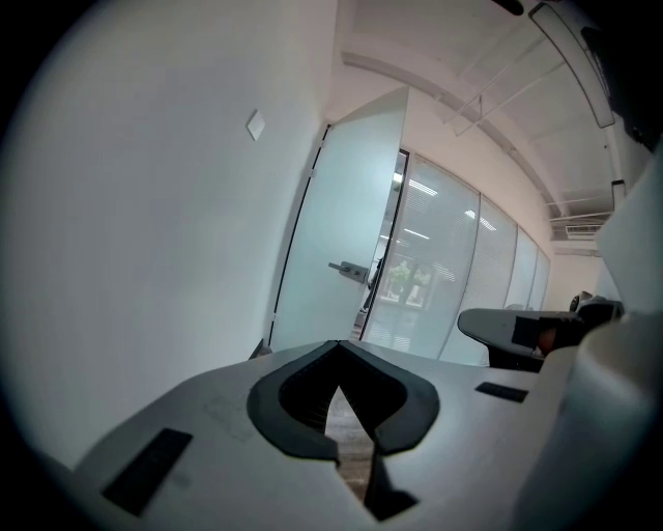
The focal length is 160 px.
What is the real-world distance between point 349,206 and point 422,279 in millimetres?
1134

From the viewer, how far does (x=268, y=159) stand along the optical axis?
0.642m

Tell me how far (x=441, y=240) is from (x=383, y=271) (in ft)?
2.475

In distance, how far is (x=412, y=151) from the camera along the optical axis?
136.6cm

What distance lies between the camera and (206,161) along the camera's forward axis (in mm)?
311

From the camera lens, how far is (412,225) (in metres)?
1.444

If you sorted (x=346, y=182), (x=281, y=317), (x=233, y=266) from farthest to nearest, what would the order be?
(x=281, y=317) → (x=346, y=182) → (x=233, y=266)

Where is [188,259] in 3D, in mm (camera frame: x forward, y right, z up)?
(361, -423, 14)

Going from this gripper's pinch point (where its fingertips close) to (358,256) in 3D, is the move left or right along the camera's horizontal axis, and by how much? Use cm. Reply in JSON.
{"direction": "right", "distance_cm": 12.3}

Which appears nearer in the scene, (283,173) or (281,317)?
(283,173)

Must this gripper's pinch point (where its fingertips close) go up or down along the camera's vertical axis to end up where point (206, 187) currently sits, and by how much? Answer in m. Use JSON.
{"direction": "up", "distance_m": 0.277}

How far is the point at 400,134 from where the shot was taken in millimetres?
663

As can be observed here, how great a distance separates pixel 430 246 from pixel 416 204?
17.76 inches

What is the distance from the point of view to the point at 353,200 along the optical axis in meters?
0.865

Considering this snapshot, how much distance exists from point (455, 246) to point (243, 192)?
196.7 centimetres

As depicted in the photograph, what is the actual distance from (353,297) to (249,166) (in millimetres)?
741

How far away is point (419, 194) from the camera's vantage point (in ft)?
4.683

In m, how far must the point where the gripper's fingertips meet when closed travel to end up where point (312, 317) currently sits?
0.926

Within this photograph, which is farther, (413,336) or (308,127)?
(413,336)

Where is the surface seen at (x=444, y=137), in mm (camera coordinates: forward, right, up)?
(1356, 1382, 1571)

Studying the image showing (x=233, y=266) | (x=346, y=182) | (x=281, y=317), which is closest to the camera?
(x=233, y=266)

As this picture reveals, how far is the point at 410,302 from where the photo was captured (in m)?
1.492

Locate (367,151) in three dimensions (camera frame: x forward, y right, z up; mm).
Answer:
(839, 214, 702)

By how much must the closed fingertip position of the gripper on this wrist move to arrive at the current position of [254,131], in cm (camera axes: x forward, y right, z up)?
(33.2, -30.1, 55.3)

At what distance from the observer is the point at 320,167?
1240mm

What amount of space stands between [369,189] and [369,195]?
42 mm
